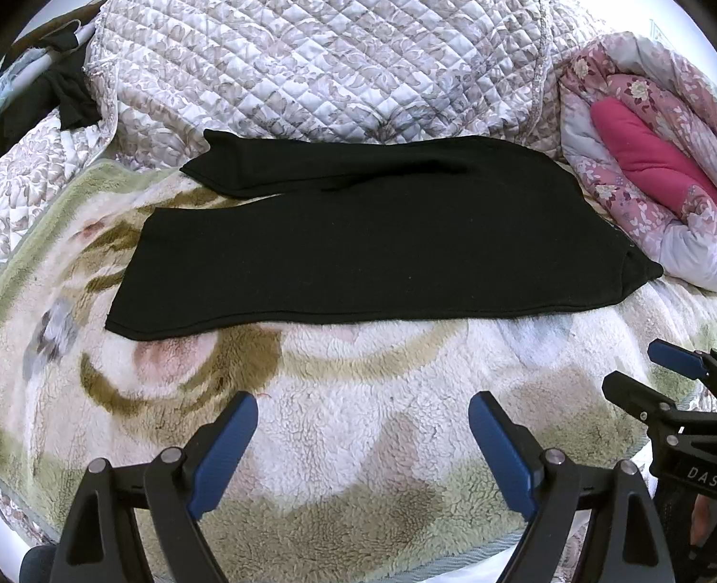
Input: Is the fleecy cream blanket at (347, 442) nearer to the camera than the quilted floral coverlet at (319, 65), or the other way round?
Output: The fleecy cream blanket.
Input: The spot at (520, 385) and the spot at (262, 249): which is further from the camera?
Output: The spot at (262, 249).
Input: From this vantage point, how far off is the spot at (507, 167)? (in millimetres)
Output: Around 349 millimetres.
